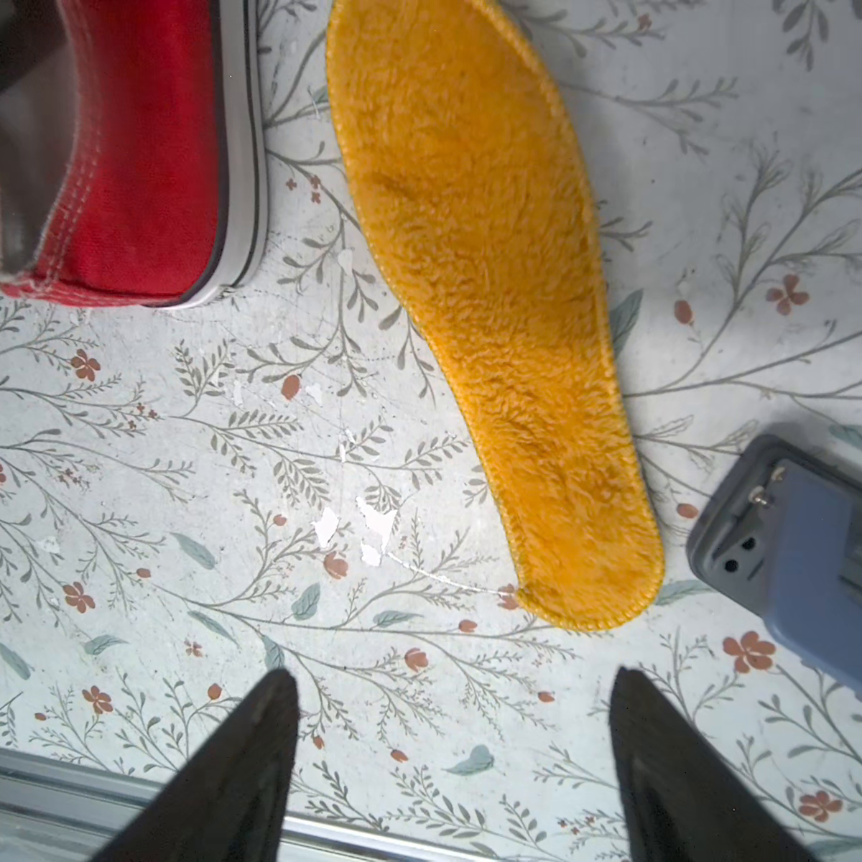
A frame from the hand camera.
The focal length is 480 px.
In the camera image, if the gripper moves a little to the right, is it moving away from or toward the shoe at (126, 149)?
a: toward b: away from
b
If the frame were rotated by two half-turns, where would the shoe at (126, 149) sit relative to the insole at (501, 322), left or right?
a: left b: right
a
